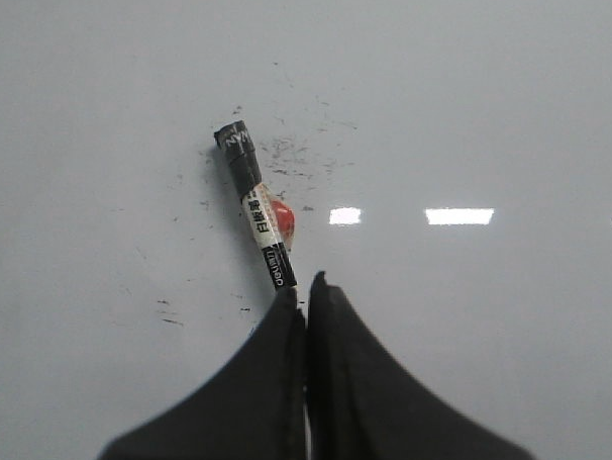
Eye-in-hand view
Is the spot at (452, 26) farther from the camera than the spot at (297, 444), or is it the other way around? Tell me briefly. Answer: That would be the spot at (452, 26).
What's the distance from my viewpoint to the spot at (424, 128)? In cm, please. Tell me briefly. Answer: About 33.8 cm.
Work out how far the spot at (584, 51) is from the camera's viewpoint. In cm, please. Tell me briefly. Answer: It's 34.4 cm away.
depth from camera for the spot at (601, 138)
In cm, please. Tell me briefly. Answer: About 34.0 cm.
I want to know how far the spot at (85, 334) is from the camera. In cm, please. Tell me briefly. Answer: Close to 32.7 cm.
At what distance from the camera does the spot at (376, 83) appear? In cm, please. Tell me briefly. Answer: The spot at (376, 83) sits about 33.9 cm away.
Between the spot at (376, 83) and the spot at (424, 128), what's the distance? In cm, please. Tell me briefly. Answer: approx 4.6 cm
